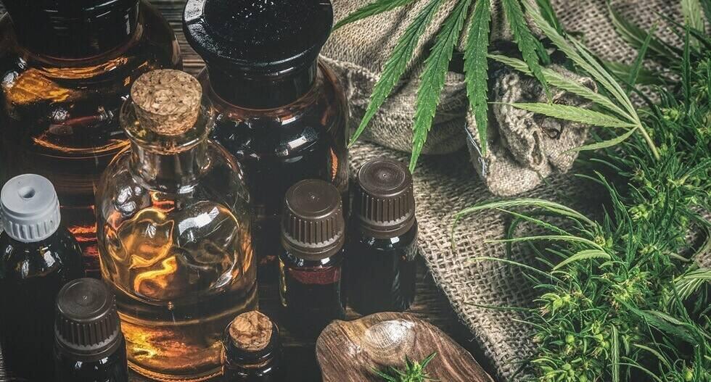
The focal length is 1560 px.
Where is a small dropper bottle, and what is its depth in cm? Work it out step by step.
Location: (382, 239)
Opposite edges: (379, 310), (385, 159)
Apparent span = sqrt((385 - 379)^2 + (310 - 159)^2) = 151 px
Physical span: about 5.9 cm
Distance from the camera = focal length * physical span / apparent span = 1560 * 5.9 / 151 = 61.0 cm
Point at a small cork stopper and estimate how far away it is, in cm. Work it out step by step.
Location: (167, 101)
Opposite edges: (130, 90), (199, 110)
Apparent span = sqrt((199 - 130)^2 + (110 - 90)^2) = 72 px
Physical span: about 2.4 cm
Distance from the camera = focal length * physical span / apparent span = 1560 * 2.4 / 72 = 52.0 cm
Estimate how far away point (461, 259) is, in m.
0.637
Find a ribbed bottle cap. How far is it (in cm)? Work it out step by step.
Location: (87, 320)
Opposite edges: (80, 278), (93, 360)
Apparent span = sqrt((93 - 80)^2 + (360 - 278)^2) = 83 px
Physical span: about 2.9 cm
Distance from the camera = focal length * physical span / apparent span = 1560 * 2.9 / 83 = 54.5 cm
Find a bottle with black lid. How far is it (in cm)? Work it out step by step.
Location: (313, 257)
Opposite edges: (310, 335), (313, 180)
Apparent span = sqrt((313 - 310)^2 + (335 - 180)^2) = 155 px
Physical span: about 5.8 cm
Distance from the camera = focal length * physical span / apparent span = 1560 * 5.8 / 155 = 58.4 cm
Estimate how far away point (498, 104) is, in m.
0.613
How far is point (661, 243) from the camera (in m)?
0.585
